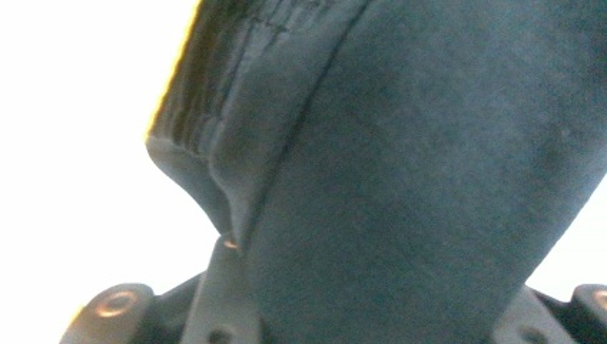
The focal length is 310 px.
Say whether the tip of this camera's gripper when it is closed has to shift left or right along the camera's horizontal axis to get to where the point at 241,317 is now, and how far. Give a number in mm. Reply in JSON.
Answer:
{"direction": "left", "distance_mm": 22}

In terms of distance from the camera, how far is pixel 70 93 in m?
0.10

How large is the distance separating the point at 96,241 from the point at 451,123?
111 millimetres

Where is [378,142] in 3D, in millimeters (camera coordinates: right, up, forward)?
(16, 6, 67)

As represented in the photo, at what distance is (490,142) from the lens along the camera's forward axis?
6.5 cm

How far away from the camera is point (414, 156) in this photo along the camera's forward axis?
6.6cm

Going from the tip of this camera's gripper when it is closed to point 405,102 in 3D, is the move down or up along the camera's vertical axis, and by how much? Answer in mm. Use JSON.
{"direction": "up", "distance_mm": 22}

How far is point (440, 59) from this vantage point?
0.218 ft

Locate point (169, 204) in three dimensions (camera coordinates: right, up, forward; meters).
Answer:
(-0.040, -0.010, 0.093)

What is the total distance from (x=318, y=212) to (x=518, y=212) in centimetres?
4.1

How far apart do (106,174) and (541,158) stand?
0.408 feet

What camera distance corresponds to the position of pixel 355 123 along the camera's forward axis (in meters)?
0.07

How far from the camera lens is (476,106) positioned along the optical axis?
0.218 ft

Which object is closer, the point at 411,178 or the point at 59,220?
the point at 411,178

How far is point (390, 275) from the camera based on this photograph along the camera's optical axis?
0.06 metres

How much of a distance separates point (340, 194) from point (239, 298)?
0.101ft

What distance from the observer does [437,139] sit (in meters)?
0.07

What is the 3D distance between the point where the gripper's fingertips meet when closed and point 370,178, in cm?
4.8

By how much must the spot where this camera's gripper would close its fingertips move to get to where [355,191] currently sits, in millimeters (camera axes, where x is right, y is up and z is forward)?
(2, 3, -47)

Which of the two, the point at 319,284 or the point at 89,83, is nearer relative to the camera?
the point at 319,284

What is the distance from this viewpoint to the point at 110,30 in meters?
0.11

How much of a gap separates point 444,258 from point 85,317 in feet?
0.23

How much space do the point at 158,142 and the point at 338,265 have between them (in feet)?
0.20

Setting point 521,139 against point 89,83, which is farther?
point 89,83

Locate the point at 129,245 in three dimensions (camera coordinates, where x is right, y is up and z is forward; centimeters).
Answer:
(-5.6, -2.4, 9.9)
